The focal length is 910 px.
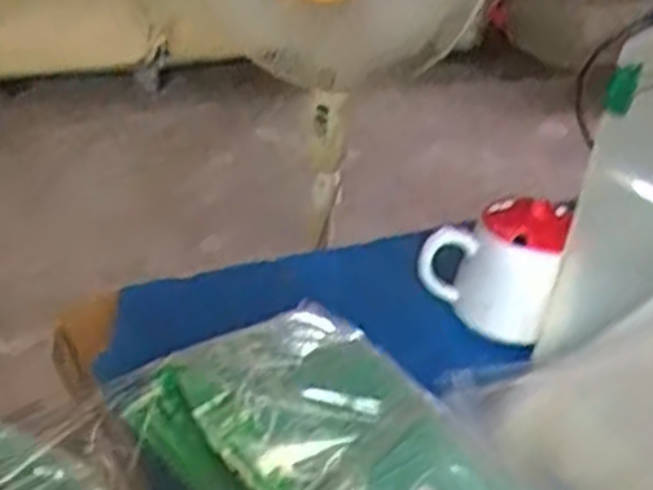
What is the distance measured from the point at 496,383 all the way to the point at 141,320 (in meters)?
0.29

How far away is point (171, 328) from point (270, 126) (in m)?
1.41

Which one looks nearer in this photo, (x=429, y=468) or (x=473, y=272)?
(x=429, y=468)

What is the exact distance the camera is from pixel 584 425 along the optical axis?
66.9 cm

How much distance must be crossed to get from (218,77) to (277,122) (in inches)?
7.25

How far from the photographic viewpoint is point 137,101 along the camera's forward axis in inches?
87.57

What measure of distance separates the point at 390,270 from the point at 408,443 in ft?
0.92

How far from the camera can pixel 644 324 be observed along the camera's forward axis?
737 millimetres

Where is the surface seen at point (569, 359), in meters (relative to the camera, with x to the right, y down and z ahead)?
(0.183, 0.086, 0.697)

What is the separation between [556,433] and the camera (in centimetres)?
64.6

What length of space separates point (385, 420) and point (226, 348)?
0.12 m

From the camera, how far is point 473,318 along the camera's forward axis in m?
0.72

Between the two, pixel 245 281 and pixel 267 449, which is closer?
pixel 267 449

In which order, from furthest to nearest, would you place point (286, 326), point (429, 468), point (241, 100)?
1. point (241, 100)
2. point (286, 326)
3. point (429, 468)

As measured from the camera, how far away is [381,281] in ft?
2.59

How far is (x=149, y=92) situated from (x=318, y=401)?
1.80 metres

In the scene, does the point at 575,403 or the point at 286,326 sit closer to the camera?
the point at 286,326

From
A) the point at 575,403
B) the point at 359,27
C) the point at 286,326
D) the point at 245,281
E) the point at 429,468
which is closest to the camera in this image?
the point at 429,468

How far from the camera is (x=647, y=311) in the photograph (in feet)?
2.42

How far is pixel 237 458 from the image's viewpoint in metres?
0.52

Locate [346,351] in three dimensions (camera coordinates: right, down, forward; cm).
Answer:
(1.3, 7.0, 59.6)

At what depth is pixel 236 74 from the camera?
2118mm

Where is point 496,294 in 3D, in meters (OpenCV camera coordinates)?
(0.130, 0.038, 0.704)
